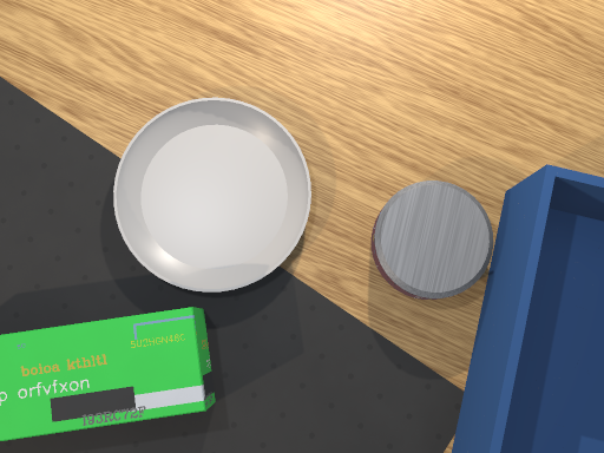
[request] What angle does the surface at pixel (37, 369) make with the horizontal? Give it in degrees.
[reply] 0°.
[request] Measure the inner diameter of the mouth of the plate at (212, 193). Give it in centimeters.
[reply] 14.2 cm.
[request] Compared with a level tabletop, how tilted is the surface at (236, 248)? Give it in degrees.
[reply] 0°.
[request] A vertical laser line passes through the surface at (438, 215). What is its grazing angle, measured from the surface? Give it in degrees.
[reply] 90°.
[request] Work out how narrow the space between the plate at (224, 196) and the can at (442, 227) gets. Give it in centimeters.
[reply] 4.9 cm.
